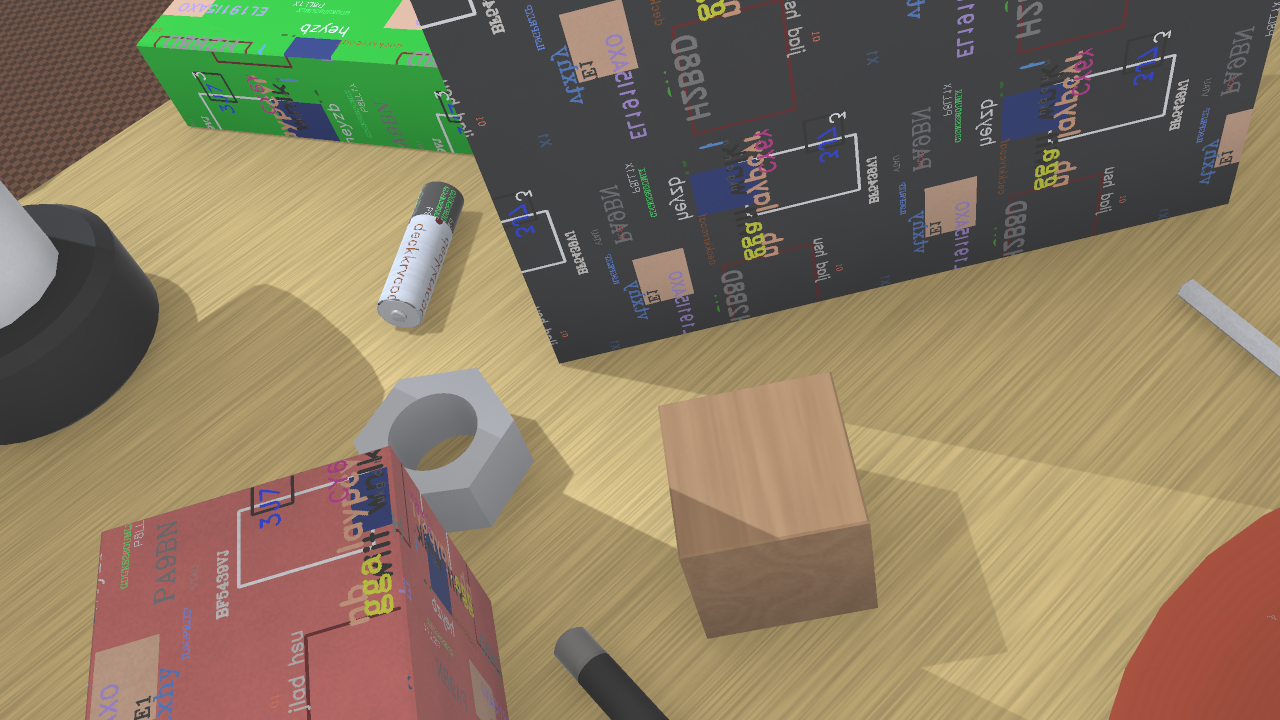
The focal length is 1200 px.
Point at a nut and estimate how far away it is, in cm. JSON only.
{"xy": [443, 418], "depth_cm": 33.3}
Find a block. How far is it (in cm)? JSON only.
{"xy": [768, 506], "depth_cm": 25.9}
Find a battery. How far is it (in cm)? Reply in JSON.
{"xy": [421, 255], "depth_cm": 36.9}
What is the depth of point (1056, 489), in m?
0.29
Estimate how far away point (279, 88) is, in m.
0.42
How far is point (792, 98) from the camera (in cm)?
28.5
